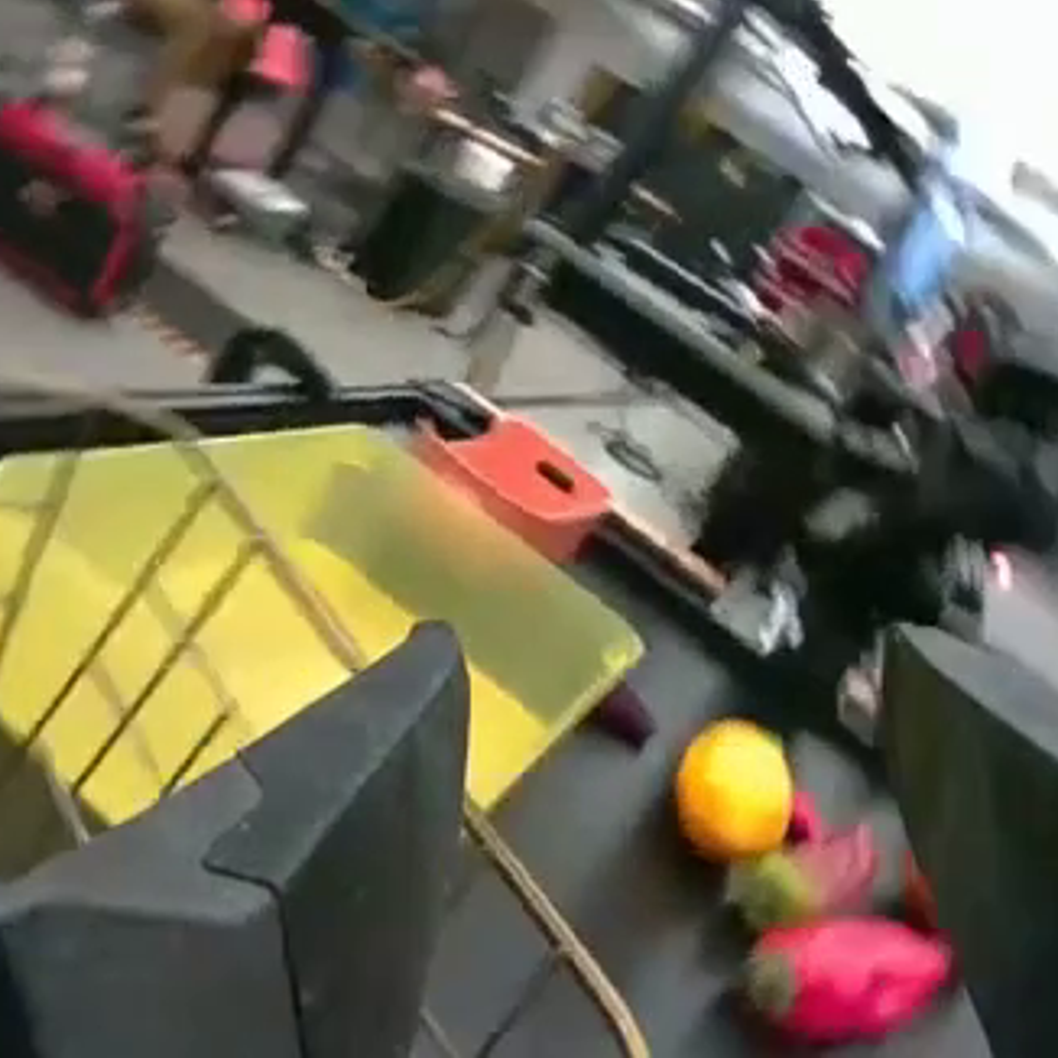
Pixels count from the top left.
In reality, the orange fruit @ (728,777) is 0.054 m wide.
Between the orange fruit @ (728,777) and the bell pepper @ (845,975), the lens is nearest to the bell pepper.
